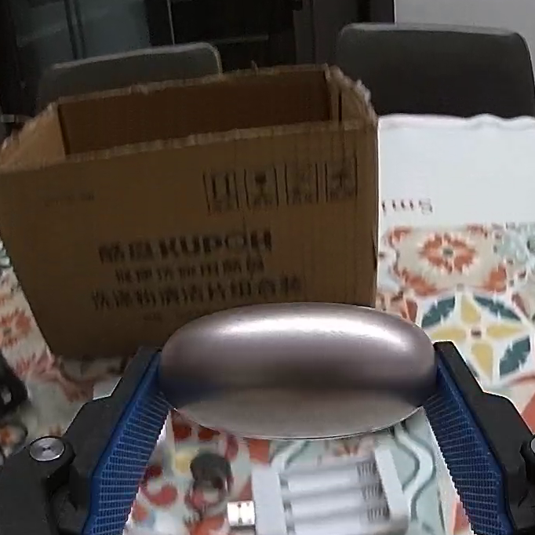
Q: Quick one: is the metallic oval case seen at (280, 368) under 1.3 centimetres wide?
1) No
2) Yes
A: 1
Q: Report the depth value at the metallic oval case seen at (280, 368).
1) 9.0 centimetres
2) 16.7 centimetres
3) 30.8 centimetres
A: 1
